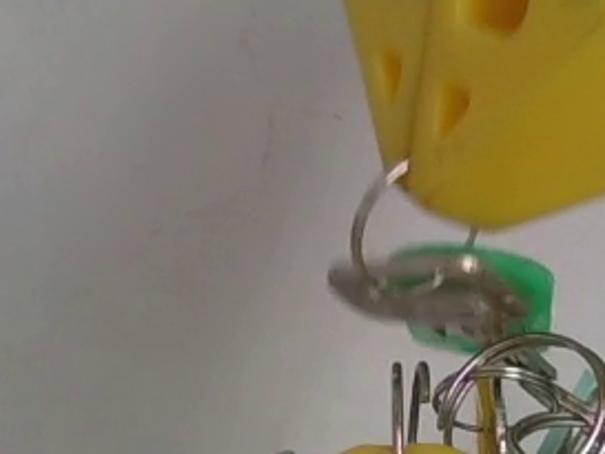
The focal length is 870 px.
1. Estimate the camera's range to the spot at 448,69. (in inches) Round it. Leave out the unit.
3
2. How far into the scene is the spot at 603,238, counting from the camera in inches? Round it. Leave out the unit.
15
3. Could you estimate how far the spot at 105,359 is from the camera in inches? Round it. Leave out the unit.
16
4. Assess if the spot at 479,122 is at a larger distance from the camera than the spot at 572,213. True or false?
false
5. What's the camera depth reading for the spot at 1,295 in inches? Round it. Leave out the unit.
17
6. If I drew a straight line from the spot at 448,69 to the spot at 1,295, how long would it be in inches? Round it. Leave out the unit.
15
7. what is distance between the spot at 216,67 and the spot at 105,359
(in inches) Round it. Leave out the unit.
7
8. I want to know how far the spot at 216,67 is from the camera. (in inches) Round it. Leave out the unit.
19
